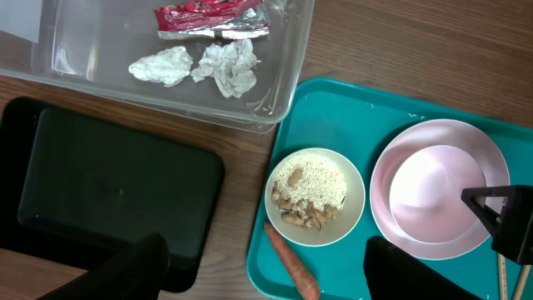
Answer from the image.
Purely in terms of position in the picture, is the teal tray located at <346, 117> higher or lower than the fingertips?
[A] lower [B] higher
B
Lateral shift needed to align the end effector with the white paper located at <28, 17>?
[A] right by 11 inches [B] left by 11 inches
B
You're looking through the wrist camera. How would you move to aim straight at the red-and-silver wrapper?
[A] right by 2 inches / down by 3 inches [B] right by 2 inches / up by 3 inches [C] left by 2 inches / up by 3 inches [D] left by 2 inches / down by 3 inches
C
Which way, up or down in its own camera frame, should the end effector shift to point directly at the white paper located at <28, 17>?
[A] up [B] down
A
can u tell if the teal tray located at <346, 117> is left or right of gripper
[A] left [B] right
B
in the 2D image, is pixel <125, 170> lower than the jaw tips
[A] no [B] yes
A
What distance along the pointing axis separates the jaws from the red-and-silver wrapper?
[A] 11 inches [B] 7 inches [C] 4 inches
A
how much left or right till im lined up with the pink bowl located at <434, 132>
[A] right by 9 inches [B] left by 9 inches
A
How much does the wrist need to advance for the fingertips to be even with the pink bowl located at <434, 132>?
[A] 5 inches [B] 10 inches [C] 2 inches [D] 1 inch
B
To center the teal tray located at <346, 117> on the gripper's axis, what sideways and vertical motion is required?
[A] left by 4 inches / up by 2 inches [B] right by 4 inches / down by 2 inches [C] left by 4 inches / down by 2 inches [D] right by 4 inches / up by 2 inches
B
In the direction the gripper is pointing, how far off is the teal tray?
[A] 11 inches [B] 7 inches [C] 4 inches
A
